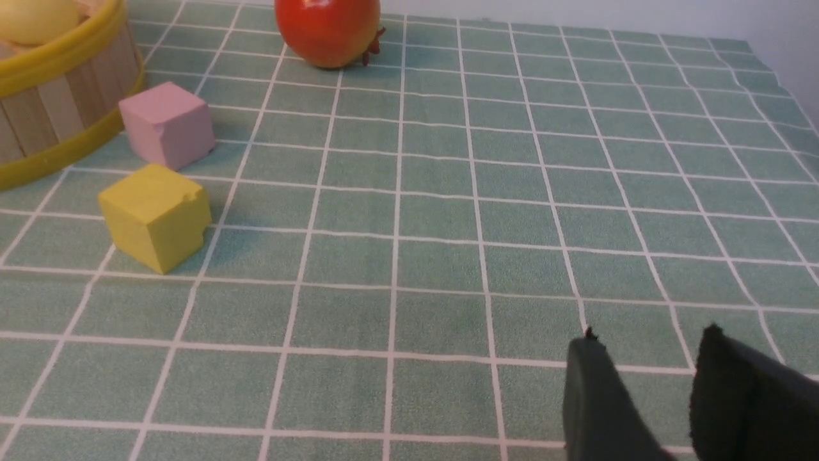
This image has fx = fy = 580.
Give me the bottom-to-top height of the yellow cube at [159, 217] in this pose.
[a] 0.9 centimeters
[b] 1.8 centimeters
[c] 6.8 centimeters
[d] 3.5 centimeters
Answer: [d]
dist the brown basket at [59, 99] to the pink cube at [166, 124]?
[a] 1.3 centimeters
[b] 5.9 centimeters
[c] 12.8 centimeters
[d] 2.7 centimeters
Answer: [b]
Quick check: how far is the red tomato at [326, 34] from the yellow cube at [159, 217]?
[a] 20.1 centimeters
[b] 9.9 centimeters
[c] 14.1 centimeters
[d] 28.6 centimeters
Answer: [a]
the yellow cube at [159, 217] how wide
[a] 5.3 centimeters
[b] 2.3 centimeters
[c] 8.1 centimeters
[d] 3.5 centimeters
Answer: [a]
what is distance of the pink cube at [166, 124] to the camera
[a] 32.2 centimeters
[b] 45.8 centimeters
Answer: [a]
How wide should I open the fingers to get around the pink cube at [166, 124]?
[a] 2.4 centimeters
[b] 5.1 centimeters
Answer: [b]
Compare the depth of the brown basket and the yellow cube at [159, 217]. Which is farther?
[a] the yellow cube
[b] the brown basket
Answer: [b]
